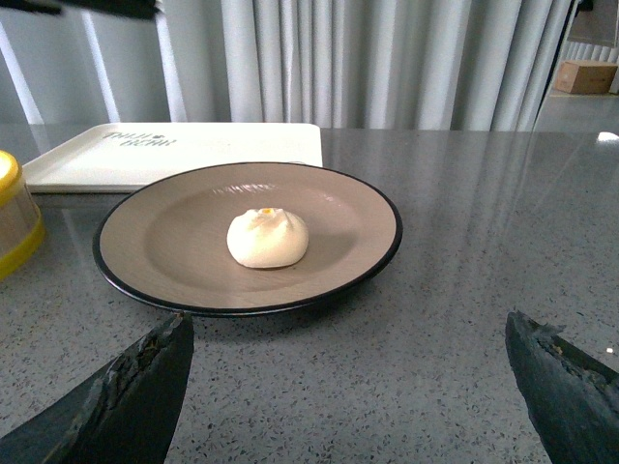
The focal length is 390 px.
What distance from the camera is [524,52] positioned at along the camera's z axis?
0.636 metres

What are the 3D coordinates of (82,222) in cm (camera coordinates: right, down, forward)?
(-23.5, -1.4, 39.6)

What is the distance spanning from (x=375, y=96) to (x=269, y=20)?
0.725 feet

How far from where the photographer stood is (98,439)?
2.47 inches

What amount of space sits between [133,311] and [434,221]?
0.956 ft

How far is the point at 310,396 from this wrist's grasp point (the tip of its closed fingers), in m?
0.133

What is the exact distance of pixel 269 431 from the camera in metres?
0.197

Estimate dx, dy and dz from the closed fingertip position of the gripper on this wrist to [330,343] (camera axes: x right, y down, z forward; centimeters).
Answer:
(0.5, 4.7, 15.0)

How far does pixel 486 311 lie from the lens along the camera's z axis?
0.277m

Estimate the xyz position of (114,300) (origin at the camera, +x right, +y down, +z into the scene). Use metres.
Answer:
(-0.147, 0.048, 0.288)

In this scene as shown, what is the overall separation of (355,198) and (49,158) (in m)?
0.453

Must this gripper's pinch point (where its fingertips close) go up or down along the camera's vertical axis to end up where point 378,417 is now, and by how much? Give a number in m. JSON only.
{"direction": "down", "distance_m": 0.074}

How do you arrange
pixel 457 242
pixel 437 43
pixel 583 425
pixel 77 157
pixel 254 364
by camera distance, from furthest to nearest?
pixel 437 43 > pixel 77 157 > pixel 457 242 > pixel 254 364 > pixel 583 425

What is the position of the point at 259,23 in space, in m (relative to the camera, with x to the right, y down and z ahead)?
(-0.084, -0.355, 0.637)

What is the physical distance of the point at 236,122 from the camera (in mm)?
727

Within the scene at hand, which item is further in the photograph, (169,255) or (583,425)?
(169,255)

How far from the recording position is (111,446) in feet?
0.218

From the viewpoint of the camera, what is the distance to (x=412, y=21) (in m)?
0.637

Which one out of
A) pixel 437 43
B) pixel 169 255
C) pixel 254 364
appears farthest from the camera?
pixel 437 43

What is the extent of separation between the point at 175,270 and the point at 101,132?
50.8 centimetres

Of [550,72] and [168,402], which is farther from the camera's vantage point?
[550,72]

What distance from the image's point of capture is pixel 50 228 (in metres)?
0.386

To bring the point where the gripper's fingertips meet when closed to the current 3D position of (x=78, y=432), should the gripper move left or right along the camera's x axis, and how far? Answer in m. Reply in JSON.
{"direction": "left", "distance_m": 0.044}

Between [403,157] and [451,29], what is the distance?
0.793 feet

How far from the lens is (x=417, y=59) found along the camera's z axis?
677mm

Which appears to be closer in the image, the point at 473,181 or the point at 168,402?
the point at 168,402

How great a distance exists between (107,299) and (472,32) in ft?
2.234
